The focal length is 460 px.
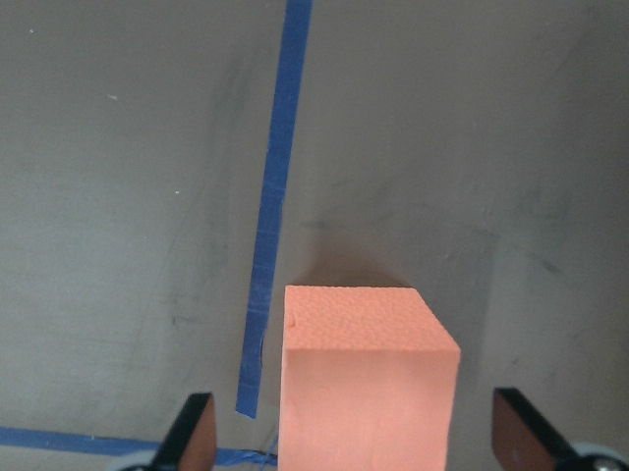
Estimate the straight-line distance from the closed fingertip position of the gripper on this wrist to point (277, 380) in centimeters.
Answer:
6.3

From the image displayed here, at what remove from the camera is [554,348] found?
0.219m

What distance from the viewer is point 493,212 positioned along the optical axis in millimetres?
203

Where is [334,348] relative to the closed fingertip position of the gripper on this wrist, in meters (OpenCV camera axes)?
(-0.006, -0.021, -0.008)

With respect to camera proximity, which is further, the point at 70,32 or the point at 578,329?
the point at 578,329

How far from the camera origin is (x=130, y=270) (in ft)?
0.654

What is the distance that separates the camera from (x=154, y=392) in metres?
0.212

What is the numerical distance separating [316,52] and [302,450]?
0.497 feet

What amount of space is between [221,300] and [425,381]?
0.315ft

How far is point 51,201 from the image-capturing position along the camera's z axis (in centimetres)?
19.1

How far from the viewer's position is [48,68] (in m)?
0.180

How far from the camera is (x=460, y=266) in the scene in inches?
8.16

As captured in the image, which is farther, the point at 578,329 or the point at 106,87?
the point at 578,329

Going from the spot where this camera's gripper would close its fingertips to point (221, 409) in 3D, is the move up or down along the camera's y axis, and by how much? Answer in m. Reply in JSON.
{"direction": "down", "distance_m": 0.024}

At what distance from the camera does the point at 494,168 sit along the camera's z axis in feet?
0.652

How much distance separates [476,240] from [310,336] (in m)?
0.093

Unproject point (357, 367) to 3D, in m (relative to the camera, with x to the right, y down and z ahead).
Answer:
(0.014, 0.044, 0.153)

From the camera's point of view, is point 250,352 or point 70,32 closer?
point 70,32

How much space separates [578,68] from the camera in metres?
0.192

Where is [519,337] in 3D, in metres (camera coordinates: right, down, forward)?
(0.097, 0.047, 0.217)

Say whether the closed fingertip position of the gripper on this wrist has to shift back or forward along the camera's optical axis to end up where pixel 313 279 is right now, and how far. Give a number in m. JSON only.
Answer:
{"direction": "forward", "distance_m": 0.044}

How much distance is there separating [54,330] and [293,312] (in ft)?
0.367

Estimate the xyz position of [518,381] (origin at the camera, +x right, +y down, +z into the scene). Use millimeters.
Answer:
(99, 70, 222)

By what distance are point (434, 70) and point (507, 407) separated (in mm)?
132

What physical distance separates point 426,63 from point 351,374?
127mm
